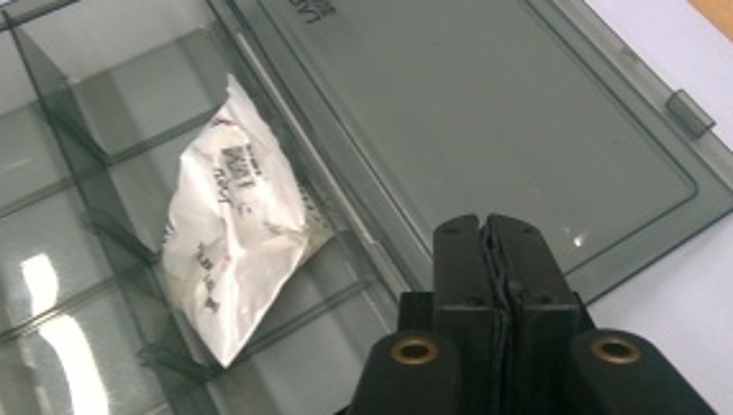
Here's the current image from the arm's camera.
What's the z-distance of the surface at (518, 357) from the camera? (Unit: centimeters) 7.3
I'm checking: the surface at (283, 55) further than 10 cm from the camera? Yep.
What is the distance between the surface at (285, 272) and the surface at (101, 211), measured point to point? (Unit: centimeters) 8.4
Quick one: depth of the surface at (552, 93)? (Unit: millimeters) 228
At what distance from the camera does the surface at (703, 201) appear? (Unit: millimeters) 201
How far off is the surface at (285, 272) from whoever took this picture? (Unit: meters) 0.183
